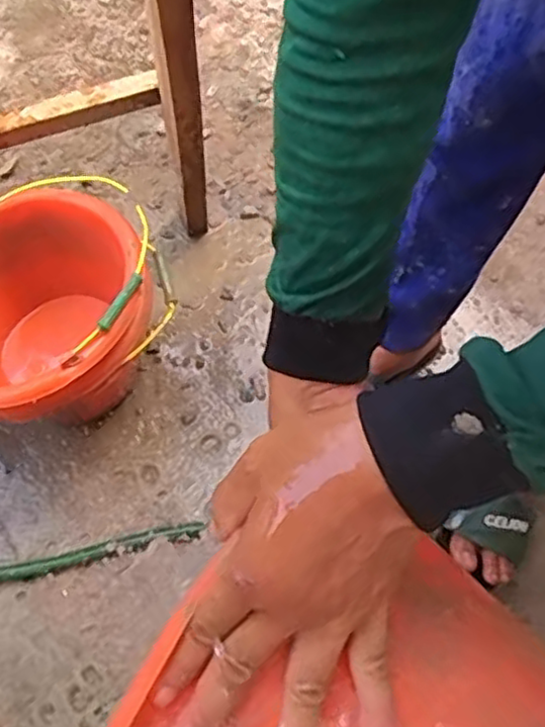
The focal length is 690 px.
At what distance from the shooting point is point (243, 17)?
4.443 feet

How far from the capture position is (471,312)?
109.6cm

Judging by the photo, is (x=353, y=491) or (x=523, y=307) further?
(x=523, y=307)

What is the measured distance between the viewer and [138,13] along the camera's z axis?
53.54 inches

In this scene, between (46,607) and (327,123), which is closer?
(327,123)

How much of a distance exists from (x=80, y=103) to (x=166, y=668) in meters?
0.689

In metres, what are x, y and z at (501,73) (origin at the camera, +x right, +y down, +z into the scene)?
(0.194, -0.249, 0.583)

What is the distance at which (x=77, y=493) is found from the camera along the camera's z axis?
3.120 feet

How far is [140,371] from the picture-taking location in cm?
102.4

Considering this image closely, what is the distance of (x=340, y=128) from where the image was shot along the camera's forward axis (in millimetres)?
357

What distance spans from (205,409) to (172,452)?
0.079m

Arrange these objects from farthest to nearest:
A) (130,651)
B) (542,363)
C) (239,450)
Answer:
(239,450), (130,651), (542,363)

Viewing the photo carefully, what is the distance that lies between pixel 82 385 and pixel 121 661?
0.350 meters

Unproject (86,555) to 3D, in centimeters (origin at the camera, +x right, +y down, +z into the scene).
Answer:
(-24.7, 24.8, 91.9)

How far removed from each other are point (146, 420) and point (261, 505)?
70.8 centimetres

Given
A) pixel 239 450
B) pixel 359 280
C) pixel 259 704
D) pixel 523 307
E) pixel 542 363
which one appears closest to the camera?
pixel 542 363

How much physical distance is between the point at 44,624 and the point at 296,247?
690mm

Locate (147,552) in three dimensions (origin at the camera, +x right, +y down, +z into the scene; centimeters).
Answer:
(-16.6, 24.2, 91.9)

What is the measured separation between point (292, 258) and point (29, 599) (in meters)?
0.684

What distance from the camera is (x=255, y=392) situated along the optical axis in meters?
1.025

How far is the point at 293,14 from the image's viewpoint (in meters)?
0.332

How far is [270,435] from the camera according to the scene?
0.331m
